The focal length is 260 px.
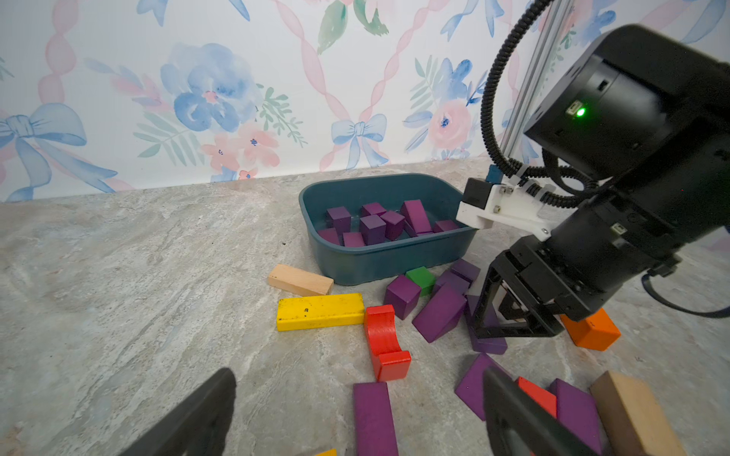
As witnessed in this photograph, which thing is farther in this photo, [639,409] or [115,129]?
[115,129]

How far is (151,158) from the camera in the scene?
47.2 cm

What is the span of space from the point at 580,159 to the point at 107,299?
0.43m

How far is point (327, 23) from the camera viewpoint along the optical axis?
0.48 m

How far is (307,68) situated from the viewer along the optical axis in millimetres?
501

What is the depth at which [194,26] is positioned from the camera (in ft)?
1.34

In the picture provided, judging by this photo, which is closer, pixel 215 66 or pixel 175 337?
pixel 175 337

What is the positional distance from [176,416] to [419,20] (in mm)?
680

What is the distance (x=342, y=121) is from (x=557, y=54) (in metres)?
0.59

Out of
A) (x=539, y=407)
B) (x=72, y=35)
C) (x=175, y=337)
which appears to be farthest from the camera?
(x=72, y=35)

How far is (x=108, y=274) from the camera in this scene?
30.0cm

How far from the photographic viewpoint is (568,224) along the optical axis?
0.19 m

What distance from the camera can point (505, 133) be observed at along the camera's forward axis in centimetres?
78.1

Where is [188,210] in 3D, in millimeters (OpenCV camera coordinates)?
(-278, -31, 415)

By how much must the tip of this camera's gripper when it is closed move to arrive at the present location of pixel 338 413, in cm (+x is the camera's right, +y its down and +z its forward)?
(-1.8, 8.8, 11.2)

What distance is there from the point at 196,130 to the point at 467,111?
2.129 ft

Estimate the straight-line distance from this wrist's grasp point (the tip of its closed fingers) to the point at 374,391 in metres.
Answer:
0.13

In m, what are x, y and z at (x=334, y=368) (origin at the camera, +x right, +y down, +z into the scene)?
(-0.023, 0.118, 0.236)

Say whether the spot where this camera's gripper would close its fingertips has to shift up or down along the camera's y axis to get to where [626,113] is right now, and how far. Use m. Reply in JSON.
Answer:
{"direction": "up", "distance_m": 0.109}

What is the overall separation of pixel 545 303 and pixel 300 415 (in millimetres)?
209

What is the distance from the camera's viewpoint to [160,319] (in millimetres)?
260

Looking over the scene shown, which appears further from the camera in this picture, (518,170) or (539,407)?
(518,170)

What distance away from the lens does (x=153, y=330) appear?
9.90 inches

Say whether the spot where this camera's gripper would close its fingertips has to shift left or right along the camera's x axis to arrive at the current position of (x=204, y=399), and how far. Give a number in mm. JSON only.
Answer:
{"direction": "left", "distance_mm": 47}

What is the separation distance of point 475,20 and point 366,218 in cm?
54.0

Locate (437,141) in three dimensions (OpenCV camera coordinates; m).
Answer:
(0.215, -0.232, 0.707)

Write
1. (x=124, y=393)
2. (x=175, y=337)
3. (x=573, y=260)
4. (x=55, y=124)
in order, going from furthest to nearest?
(x=55, y=124), (x=175, y=337), (x=124, y=393), (x=573, y=260)
